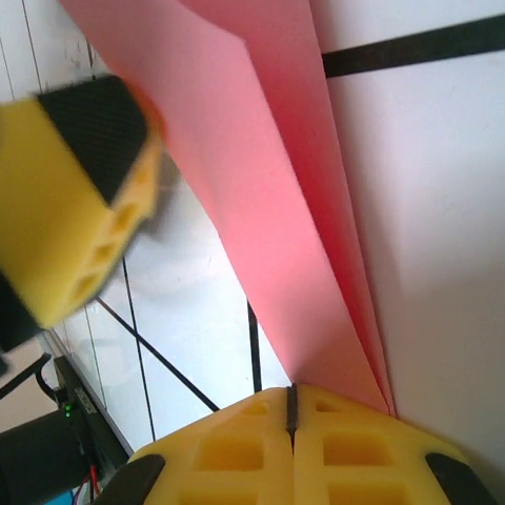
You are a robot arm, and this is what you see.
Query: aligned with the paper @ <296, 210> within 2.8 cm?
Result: nope
